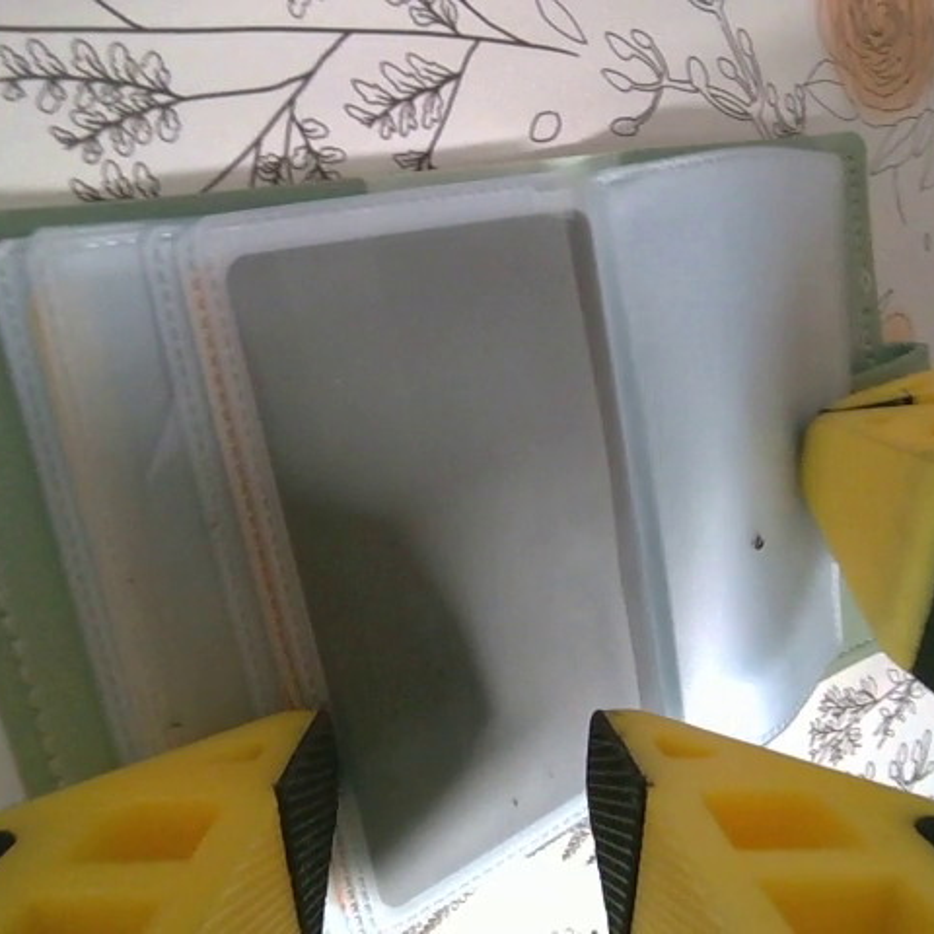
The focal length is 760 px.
> How far is the credit cards near 425,528 beyond where the jaws currently end, along the gripper axis?
0.8 inches
> To aim at the credit cards near 425,528, where should the TCP go, across and up or down?
0.2 inches left, then 0.8 inches up
